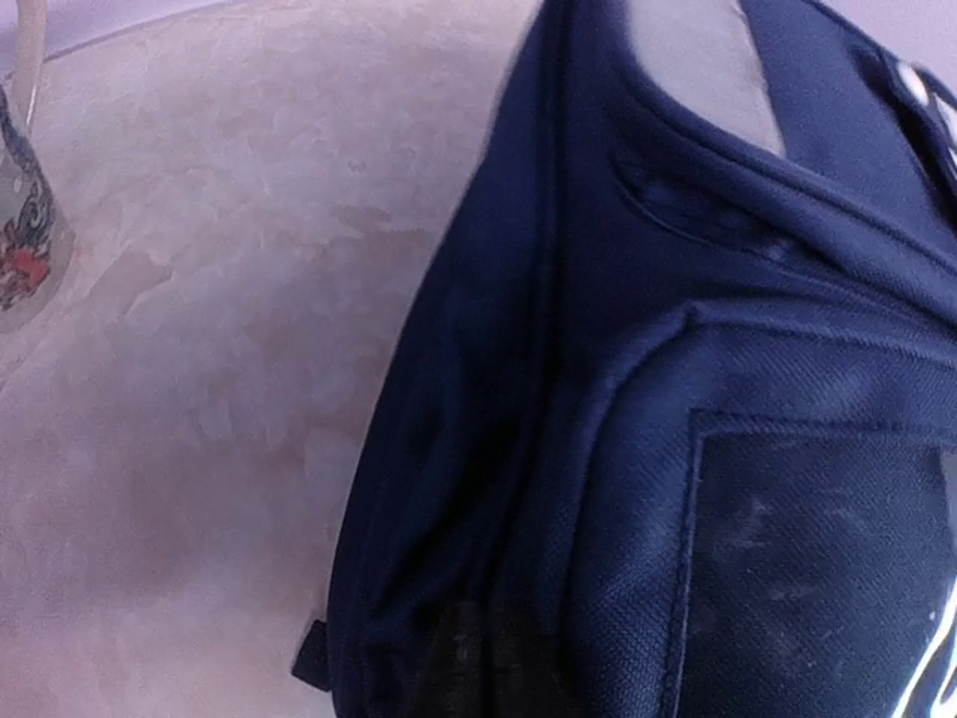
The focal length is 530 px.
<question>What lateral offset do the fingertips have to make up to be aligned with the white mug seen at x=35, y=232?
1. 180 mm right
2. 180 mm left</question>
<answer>2</answer>
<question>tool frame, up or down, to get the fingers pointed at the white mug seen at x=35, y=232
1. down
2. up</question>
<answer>2</answer>
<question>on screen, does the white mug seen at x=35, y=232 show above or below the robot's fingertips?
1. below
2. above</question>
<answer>2</answer>
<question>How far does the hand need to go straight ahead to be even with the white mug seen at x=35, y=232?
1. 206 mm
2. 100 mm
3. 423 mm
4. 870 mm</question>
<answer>2</answer>
